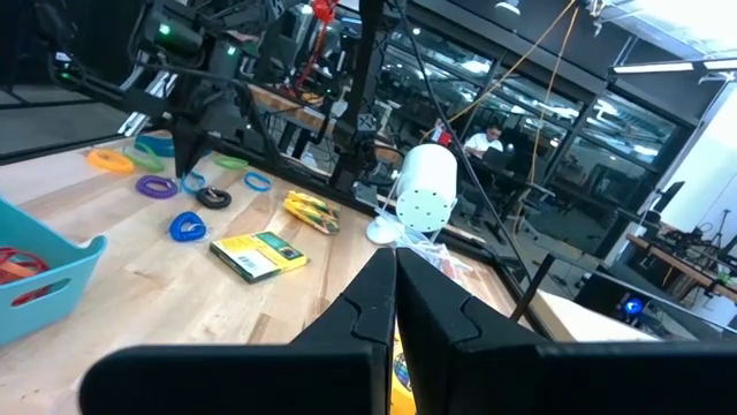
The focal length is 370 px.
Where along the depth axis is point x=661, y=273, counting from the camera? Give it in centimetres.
326.7
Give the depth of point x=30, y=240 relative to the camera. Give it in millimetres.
293
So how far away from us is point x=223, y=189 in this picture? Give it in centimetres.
59.4
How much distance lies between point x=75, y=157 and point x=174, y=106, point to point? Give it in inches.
5.7
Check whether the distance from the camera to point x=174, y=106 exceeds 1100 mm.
No.
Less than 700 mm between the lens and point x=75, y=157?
Yes.
